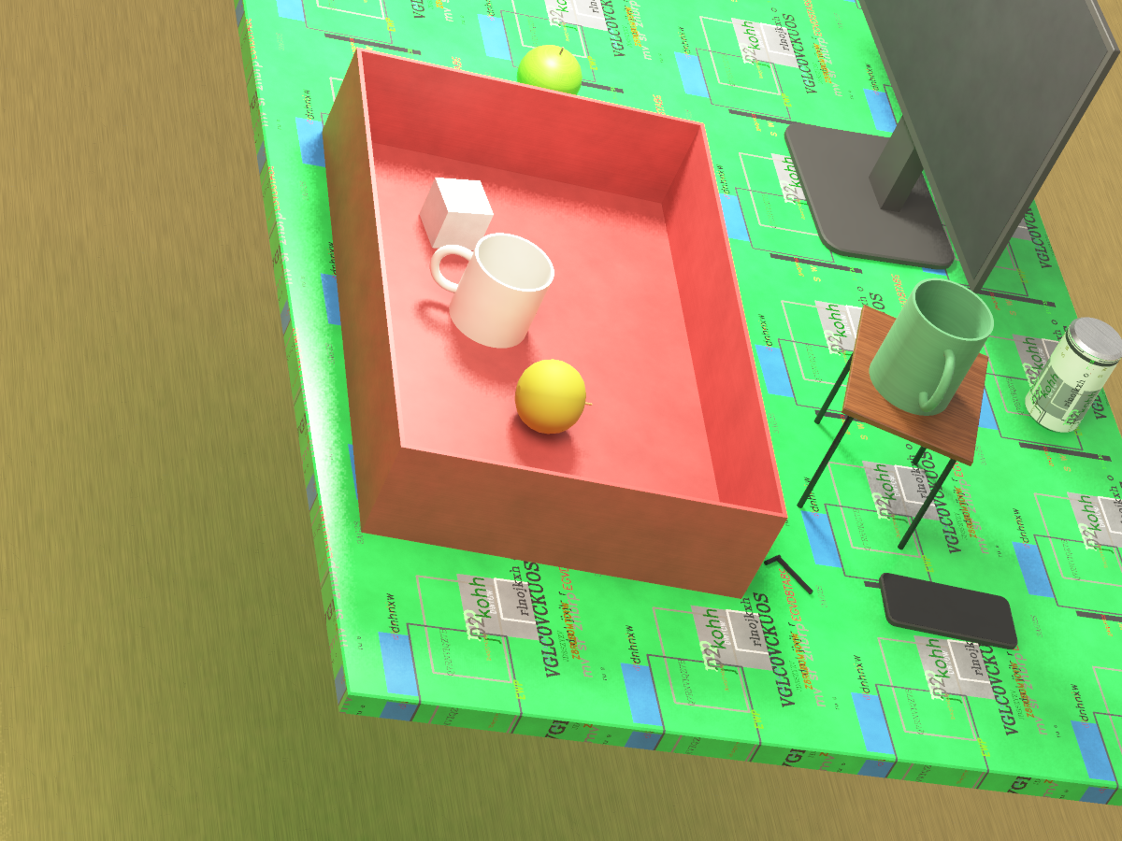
Prompt: Is the separation between point (x=1045, y=216) and the camera under 12 m?
Response: Yes.

Prompt: please estimate depth for the can at (x=1074, y=375)
Round it.
Response: From the viewpoint of this photo, the can at (x=1074, y=375) is 4.0 m away.

Prompt: Is the cube at (x=455, y=213) farther from the camera than point (x=1045, y=225), or is it the other way around?
Response: Between the cube at (x=455, y=213) and point (x=1045, y=225), the greater distance from the camera belongs to point (x=1045, y=225).

Prompt: For this image, determine the depth of the monitor at (x=956, y=126). Round it.
Response: The camera sees the monitor at (x=956, y=126) at a depth of 4.0 m.

Prompt: What's the depth to point (x=691, y=145)? Round it.
Response: The z-distance from the camera to point (x=691, y=145) is 4.0 m.

Prompt: How far apart, point to point, are the can at (x=1074, y=375) and the cube at (x=455, y=213)? Round it.
Response: The can at (x=1074, y=375) and the cube at (x=455, y=213) are 0.7 m apart.

